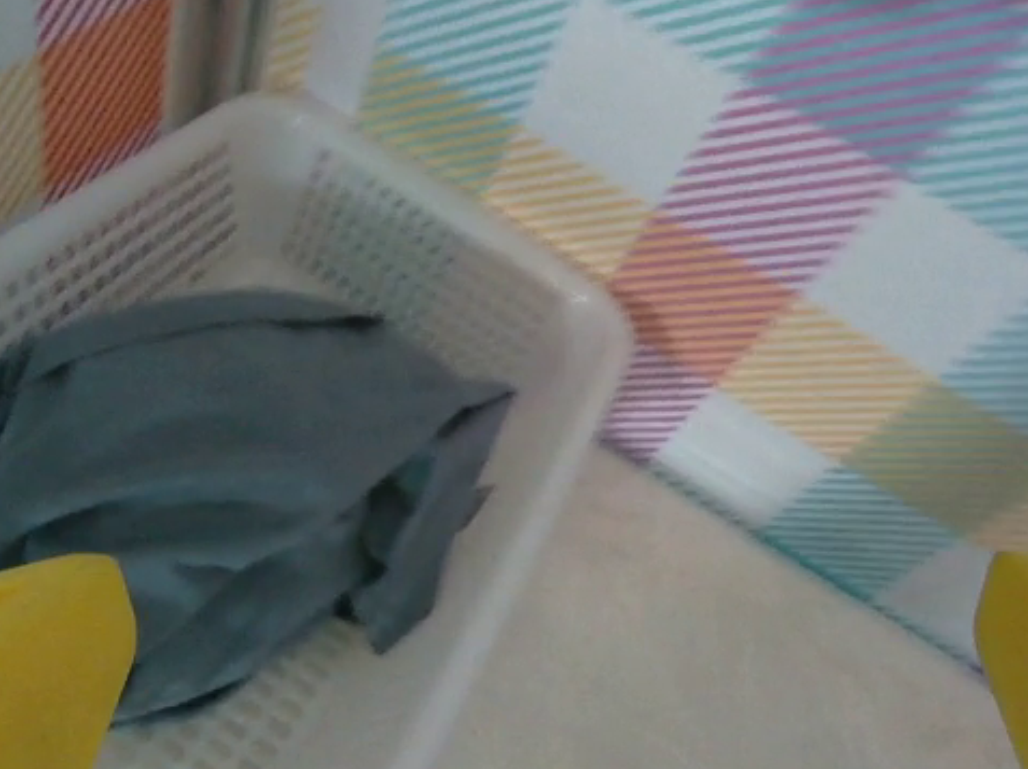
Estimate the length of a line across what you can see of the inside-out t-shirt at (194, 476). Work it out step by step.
Actual span ~ 21.1 cm
Edges: (5, 353), (417, 622)
Span in pixels = sqrt((417 - 5)**2 + (622 - 353)**2) = 492 px
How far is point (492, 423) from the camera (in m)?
0.407
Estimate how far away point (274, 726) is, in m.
0.361
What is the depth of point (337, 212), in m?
0.496
